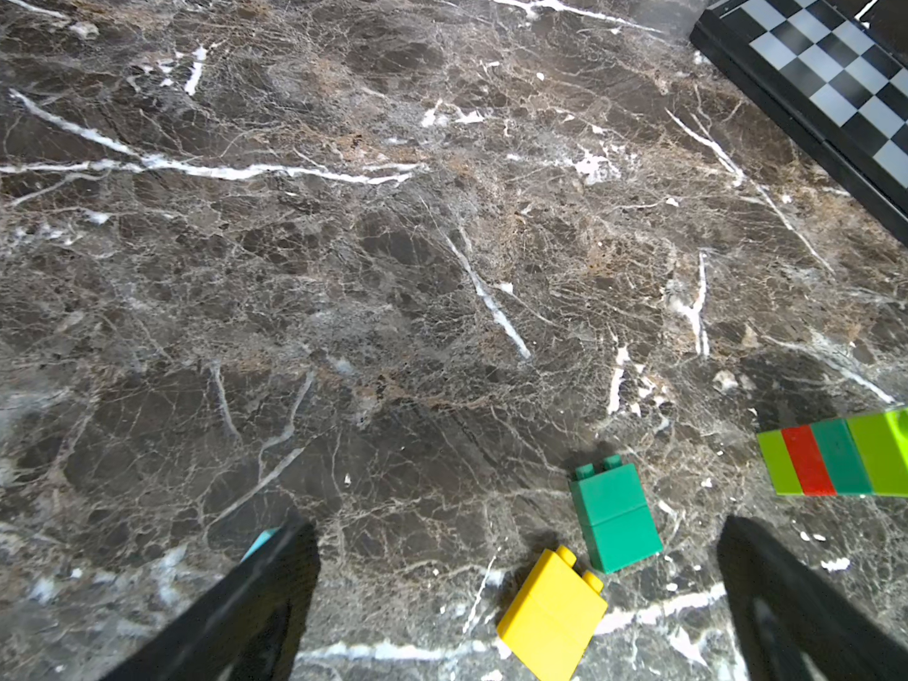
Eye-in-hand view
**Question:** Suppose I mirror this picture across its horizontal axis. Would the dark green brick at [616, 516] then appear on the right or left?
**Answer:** right

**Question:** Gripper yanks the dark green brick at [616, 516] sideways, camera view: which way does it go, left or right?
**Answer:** left

